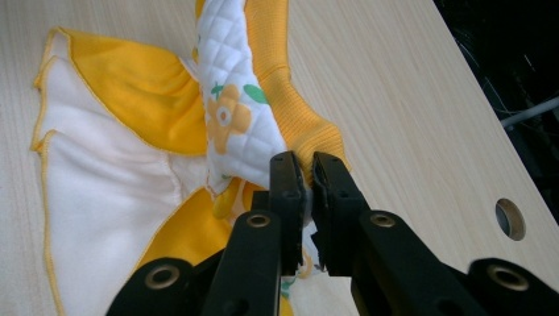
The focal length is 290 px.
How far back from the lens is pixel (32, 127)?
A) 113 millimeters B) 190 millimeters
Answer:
B
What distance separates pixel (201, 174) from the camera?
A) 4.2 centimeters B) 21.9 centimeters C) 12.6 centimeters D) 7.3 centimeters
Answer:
B
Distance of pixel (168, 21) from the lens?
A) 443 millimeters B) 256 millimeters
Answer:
B
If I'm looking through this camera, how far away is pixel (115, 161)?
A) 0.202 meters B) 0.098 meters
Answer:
A
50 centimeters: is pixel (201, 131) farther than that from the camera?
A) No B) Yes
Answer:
A
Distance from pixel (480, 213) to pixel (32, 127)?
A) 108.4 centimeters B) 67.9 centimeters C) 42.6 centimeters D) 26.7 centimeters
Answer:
C
